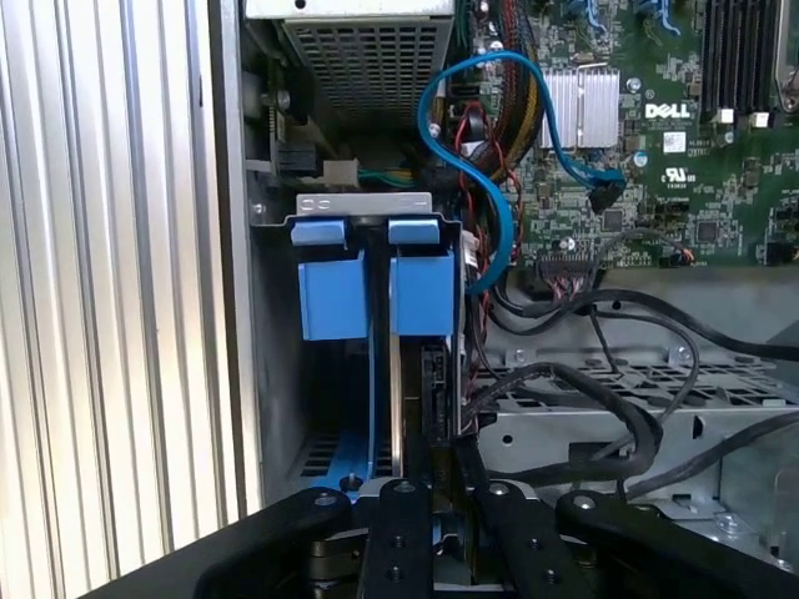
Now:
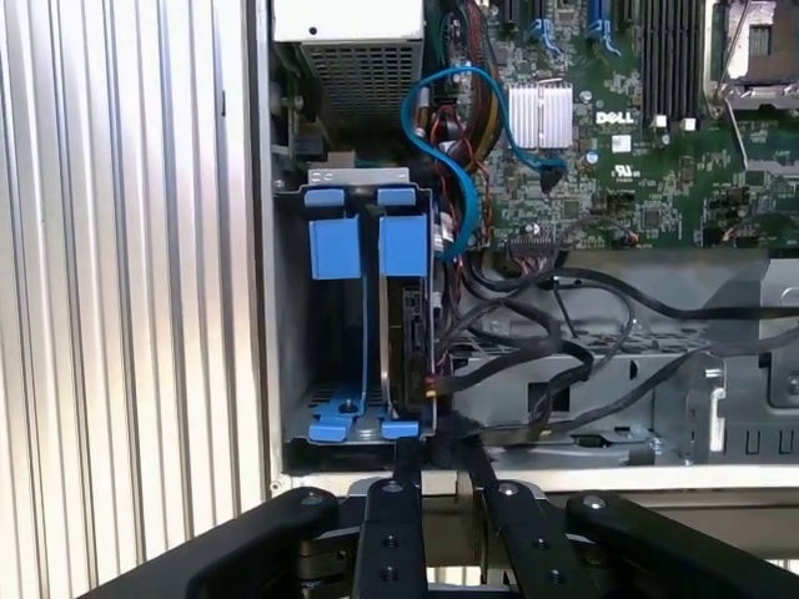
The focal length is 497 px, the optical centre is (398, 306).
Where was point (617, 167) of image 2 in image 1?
[668, 171]
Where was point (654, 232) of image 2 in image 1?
[710, 248]
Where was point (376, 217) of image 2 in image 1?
[386, 251]
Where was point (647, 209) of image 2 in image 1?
[702, 220]
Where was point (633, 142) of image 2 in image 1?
[688, 141]
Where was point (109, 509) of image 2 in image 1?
[78, 562]
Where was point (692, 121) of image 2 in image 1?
[764, 116]
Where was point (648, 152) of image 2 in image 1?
[706, 153]
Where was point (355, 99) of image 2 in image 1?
[357, 92]
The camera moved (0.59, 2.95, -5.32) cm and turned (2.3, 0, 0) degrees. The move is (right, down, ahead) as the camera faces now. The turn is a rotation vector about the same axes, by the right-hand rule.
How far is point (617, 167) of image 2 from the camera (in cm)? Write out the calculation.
In image 1: (668, 171)
Lens distortion: small
Without the rotation = (668, 171) rotated by (-2.3, 0, 0) degrees = (665, 192)
Parallax in x = 665 - 617 = 48 px
Pixels from centre = 665 - 398 = 267 px
Depth = (focal length × move right - pixels from centre × move ahead) / parallax = (497 × 0.59 - 267 × (-5.32)) / 48 = (293.23 - (-1420.44)) / 48 = 1713.67 / 48 = 35.7 cm
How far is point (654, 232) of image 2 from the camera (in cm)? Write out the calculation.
In image 1: (710, 248)
Lens distortion: small
Without the rotation = (710, 248) rotated by (-2.3, 0, 0) degrees = (709, 268)
Parallax in x = 709 - 654 = 55 px
Pixels from centre = 709 - 398 = 311 px
Depth = (focal length × move right - pixels from centre × move ahead) / parallax = (497 × 0.59 - 311 × (-5.32)) / 55 = (293.23 - (-1654.52)) / 55 = 1947.75 / 55 = 35.4 cm
